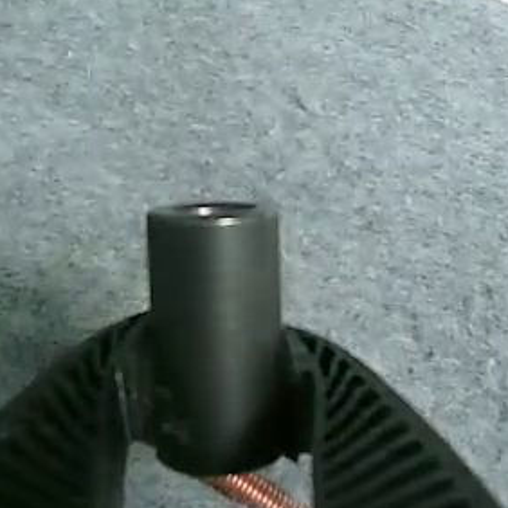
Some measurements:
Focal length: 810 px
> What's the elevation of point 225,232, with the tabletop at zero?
Its height is 0.108 m.
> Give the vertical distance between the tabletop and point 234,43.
Its height is 0.000 m.
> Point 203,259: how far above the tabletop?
It's 0.104 m up.
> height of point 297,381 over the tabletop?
It's 0.093 m up.
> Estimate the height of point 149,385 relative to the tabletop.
Its height is 0.088 m.
